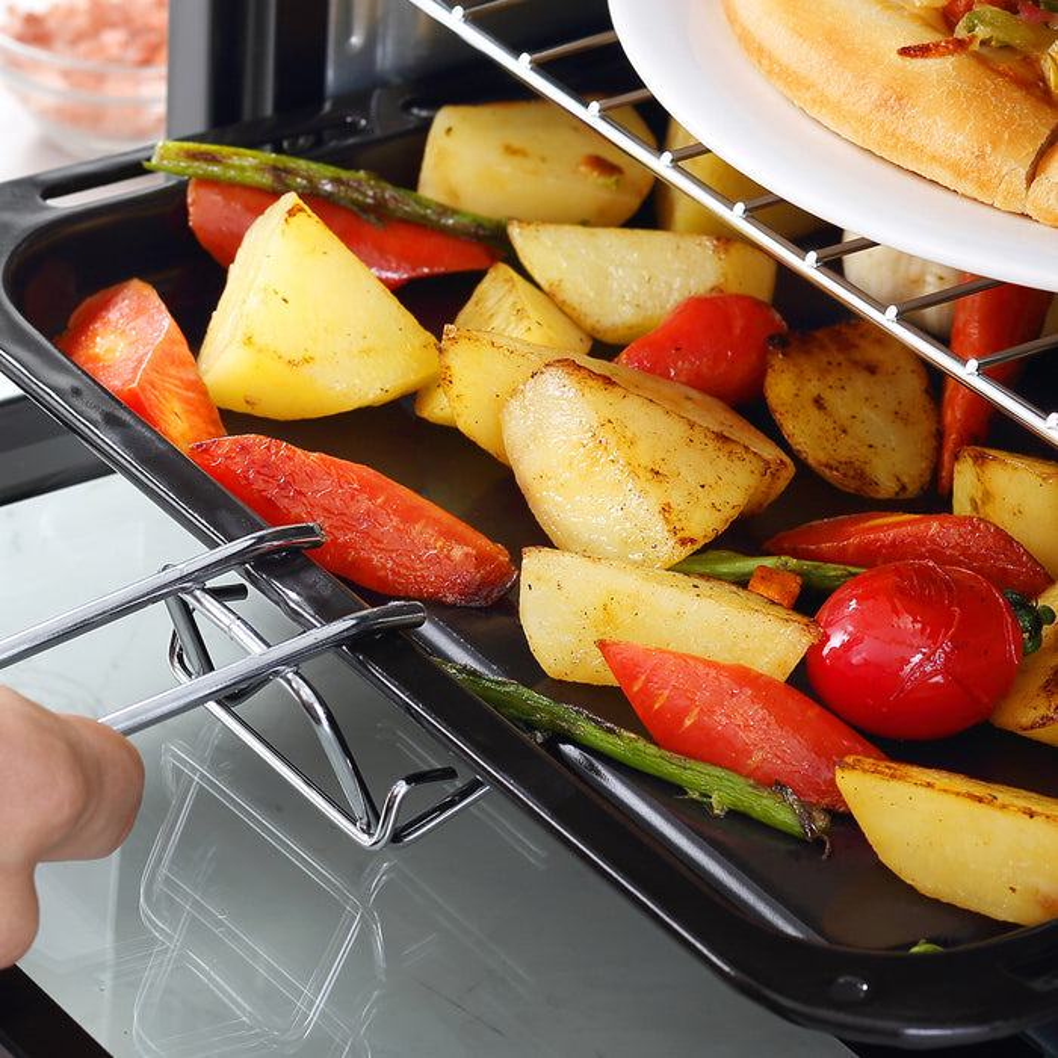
Give me the range from the camera to pixel (797, 575).
Answer:
45.7 centimetres
How far does the red cherry tomato @ (915, 650) sit from the green asparagus spear @ (647, 754)?
Answer:
5.2 centimetres
Need depth of the green asparagus spear @ (647, 754) from the camera.
Answer:
41.6 centimetres
Which is farther out, pixel (599, 157) or pixel (762, 482)?
Answer:
Pixel (599, 157)
